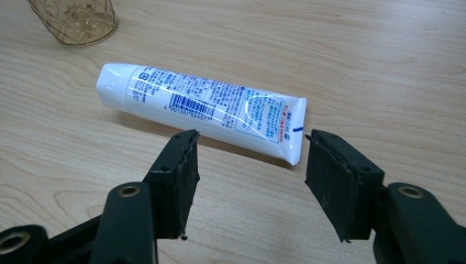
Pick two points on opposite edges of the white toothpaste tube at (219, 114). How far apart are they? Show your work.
Actual span ≈ 15.4 cm
Edge pixels: (96, 89), (302, 132)
Span in the image = √((302 − 96)² + (132 − 89)²) = 210 px
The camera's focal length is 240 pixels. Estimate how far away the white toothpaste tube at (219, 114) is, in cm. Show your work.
Depth = focal length × actual span / span in the image = 240 × 15.4 / 210 = 17.6 cm
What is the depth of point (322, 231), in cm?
14.3
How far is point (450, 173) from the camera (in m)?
0.161
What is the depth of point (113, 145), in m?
0.183
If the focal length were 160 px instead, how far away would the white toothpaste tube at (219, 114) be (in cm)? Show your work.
Depth = focal length × actual span / span in the image = 160 × 15.4 / 210 = 11.7 cm
